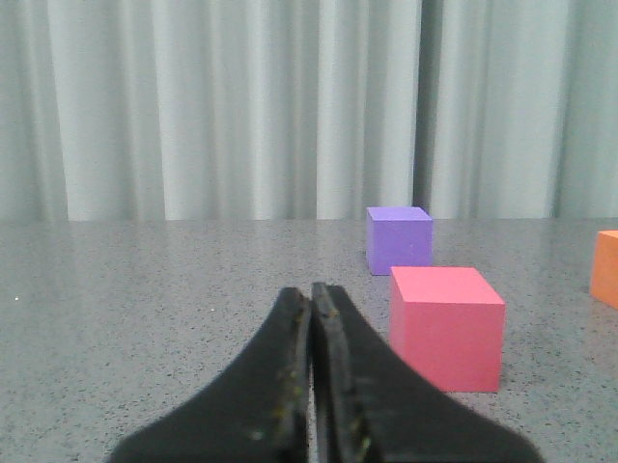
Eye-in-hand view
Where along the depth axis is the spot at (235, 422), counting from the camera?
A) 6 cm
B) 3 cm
A
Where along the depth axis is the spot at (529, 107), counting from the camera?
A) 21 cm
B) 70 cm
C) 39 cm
B
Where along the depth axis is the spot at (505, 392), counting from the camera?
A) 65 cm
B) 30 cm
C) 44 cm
B
